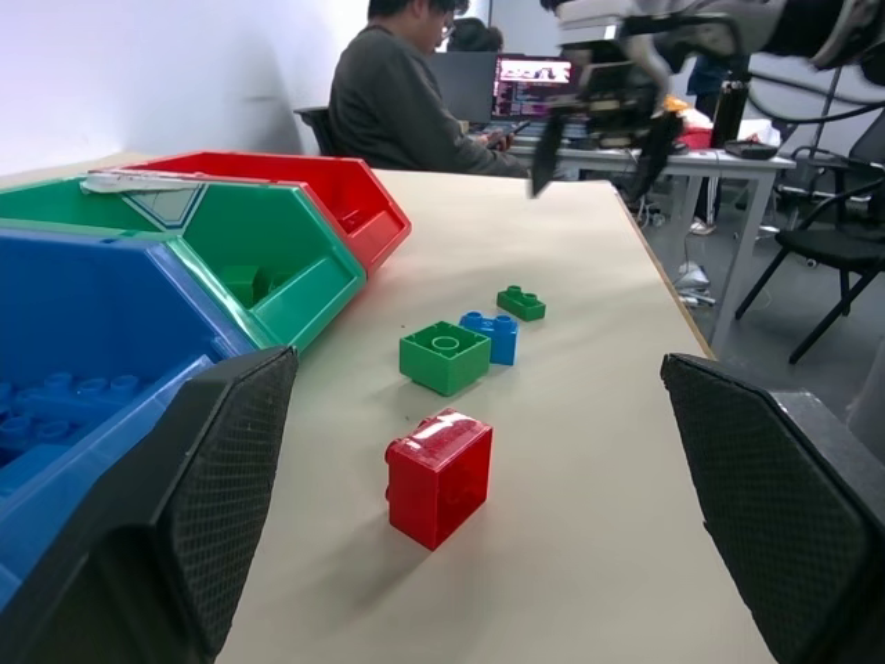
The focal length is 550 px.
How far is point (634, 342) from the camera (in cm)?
32.4
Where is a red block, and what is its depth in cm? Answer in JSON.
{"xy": [437, 477], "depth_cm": 16.7}
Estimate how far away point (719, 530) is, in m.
0.082
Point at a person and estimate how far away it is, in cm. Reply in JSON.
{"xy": [401, 96], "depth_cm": 103.7}
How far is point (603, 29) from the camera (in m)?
0.341
